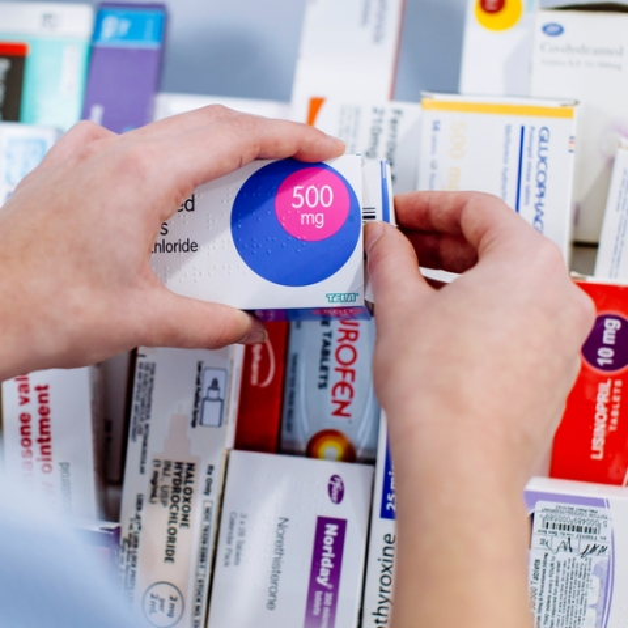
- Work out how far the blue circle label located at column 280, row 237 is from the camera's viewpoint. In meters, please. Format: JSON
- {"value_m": 0.431}
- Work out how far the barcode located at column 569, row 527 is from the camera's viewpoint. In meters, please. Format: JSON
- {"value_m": 0.467}
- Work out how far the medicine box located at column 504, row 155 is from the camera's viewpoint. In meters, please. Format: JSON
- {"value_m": 0.491}
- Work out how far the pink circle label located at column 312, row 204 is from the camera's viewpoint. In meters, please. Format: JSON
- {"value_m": 0.430}
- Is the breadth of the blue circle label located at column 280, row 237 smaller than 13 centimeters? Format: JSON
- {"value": true}
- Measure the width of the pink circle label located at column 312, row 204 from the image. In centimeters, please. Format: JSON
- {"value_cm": 3.1}
